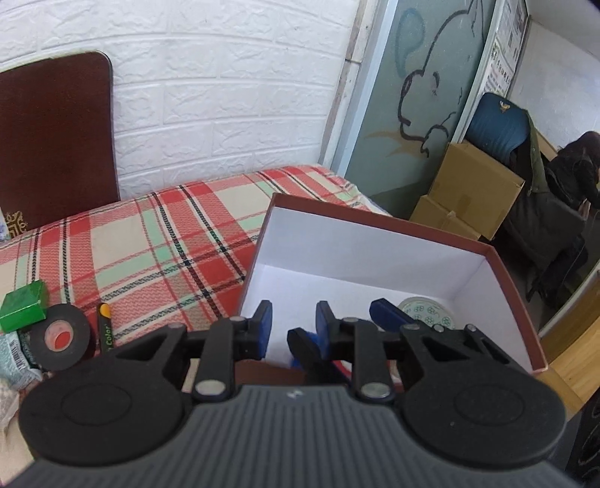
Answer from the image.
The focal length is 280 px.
From the viewpoint of this photo, the plaid cloth located at (150, 240) is 32.4 cm away.
For the red box located at (499, 262) versus the black tape roll located at (59, 335), closer to the camera is the black tape roll.
The depth at the round patterned tin located at (427, 313) is 28.5 cm.
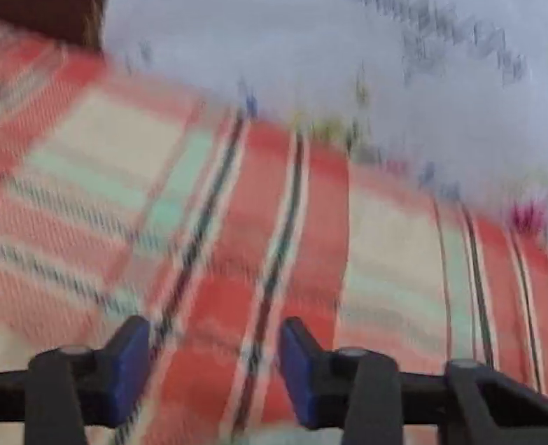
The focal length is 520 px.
From the viewpoint of this photo, the plaid bedspread located at (59, 203) is 25.9 cm away.
For the point at (8, 243) versus the point at (192, 160), closer to the camera is the point at (8, 243).
The depth at the point at (96, 151) is 29.9 cm.
